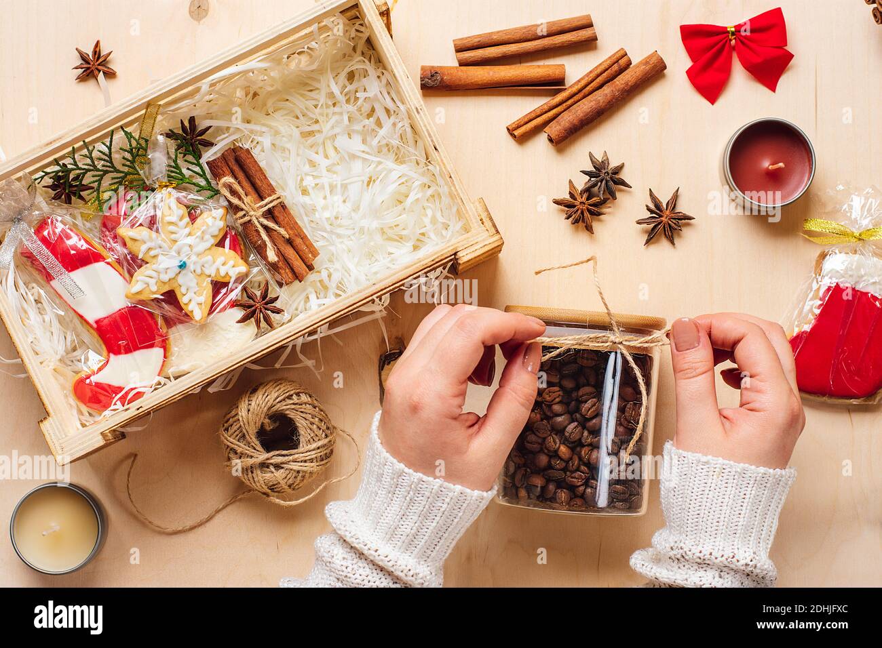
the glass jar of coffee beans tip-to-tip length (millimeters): 94
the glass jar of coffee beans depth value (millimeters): 414
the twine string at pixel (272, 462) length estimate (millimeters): 107
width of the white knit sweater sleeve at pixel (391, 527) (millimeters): 101
